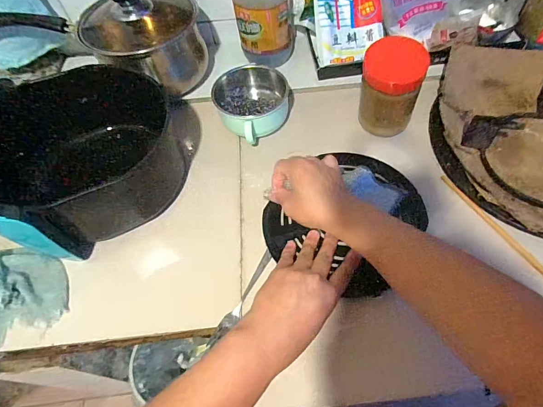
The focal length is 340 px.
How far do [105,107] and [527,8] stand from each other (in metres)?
0.672

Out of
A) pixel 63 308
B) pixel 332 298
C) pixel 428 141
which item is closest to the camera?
pixel 332 298

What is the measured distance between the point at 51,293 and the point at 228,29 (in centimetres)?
49.6

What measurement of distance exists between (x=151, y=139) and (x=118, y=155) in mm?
52

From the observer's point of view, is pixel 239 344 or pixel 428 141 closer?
pixel 239 344

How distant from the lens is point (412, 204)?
0.414m

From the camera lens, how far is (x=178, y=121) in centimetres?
54.8

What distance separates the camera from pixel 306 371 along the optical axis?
14.06 inches

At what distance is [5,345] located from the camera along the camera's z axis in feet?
1.331

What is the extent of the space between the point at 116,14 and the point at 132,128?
15.6 centimetres

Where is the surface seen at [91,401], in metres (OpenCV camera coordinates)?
(-0.487, 0.544, 0.991)

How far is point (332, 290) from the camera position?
0.332 m

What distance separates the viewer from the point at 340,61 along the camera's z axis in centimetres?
54.1

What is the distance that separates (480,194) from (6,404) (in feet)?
4.195

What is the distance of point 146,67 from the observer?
547mm

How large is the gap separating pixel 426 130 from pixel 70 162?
1.615ft

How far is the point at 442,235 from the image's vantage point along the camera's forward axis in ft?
1.322

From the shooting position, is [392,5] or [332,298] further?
[392,5]

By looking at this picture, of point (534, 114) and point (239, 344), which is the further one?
point (534, 114)

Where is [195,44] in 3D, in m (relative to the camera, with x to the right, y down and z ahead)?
(-0.113, -0.245, 0.544)

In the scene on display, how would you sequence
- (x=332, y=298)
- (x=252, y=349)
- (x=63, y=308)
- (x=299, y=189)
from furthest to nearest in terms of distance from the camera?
(x=63, y=308), (x=299, y=189), (x=332, y=298), (x=252, y=349)

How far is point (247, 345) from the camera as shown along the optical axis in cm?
28.8

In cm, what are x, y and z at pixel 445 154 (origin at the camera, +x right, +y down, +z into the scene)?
(24.5, -6.9, 45.9)
